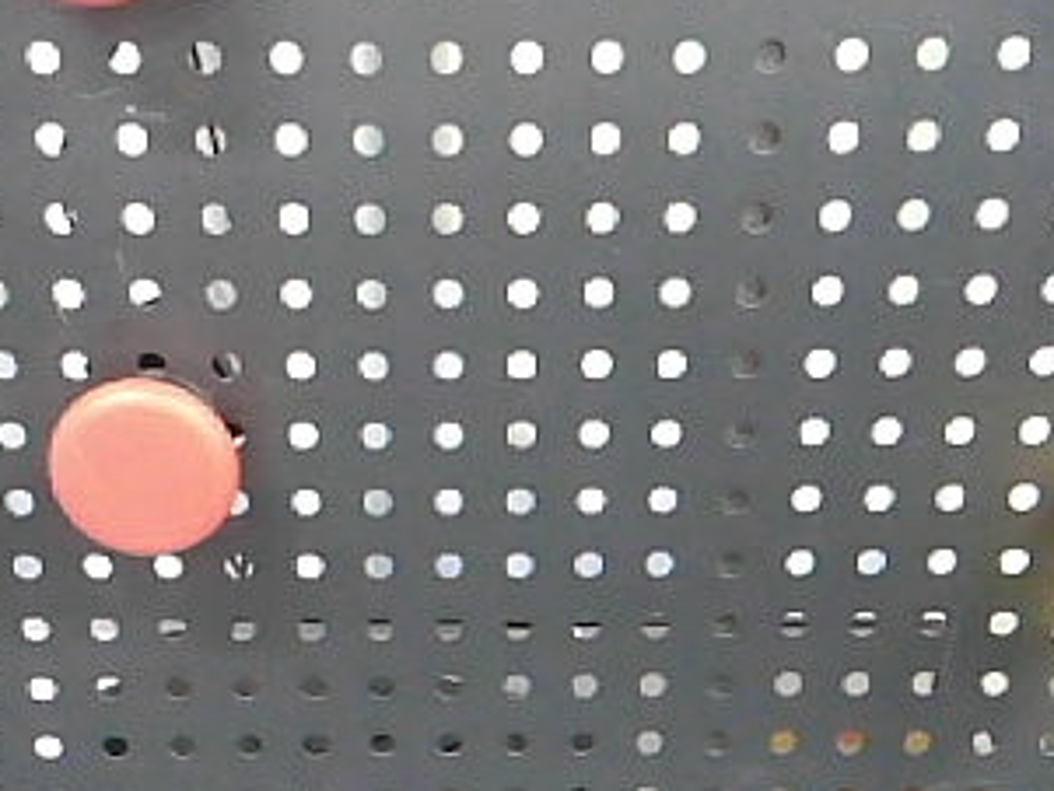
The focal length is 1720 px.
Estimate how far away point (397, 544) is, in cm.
38.6
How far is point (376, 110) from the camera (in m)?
0.34
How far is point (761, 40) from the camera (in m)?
0.34
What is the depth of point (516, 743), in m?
0.41
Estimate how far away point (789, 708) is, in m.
0.40
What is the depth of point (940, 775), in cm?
41.1
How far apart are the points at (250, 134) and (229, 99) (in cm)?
0.8
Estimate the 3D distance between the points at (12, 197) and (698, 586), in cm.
16.9
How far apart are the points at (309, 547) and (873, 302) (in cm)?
13.3
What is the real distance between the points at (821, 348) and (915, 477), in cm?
3.8
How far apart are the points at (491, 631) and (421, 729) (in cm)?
3.1
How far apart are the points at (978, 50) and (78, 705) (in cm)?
24.0
